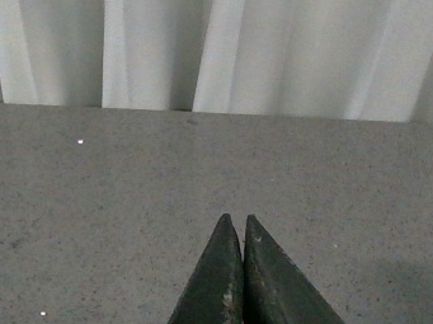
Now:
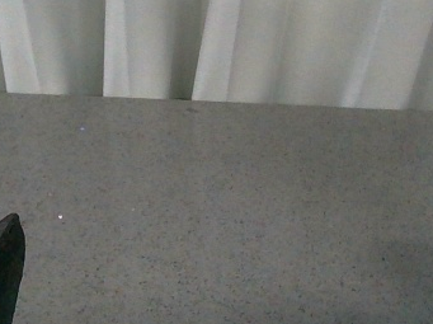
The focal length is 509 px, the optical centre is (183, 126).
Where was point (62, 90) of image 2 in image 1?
[60, 101]
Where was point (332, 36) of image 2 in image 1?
[336, 46]
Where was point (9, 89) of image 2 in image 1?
[6, 99]
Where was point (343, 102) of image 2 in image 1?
[347, 113]
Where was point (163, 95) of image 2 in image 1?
[163, 106]
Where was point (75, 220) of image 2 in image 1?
[72, 239]
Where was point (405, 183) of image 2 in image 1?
[412, 200]
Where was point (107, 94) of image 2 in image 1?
[106, 105]
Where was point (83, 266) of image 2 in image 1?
[79, 288]
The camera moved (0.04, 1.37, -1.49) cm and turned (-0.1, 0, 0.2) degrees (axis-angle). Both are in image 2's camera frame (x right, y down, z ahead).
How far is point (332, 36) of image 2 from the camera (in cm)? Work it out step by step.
Same point in image 1: (336, 46)
Lens distortion: small
Without the rotation = (336, 46) rotated by (0.1, 0, -0.2) degrees = (336, 45)
Shift in y = 45 - 36 = 9 px, too small to triangulate
Depth by eye ≈ 63.5 cm
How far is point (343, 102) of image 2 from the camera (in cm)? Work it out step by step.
Same point in image 1: (347, 113)
Lens distortion: small
Without the rotation = (347, 113) rotated by (0.1, 0, -0.2) degrees = (347, 112)
Shift in y = 112 - 102 = 10 px
Pixels from centre = 112 - 126 = -14 px
Depth = (focal length × move down - pixels from centre × move ahead) / shift = (509 × 1.37 - (-14) × (-1.49)) / 10 = (697.33 - 20.86) / 10 = 676.47 / 10 = 67.6 cm
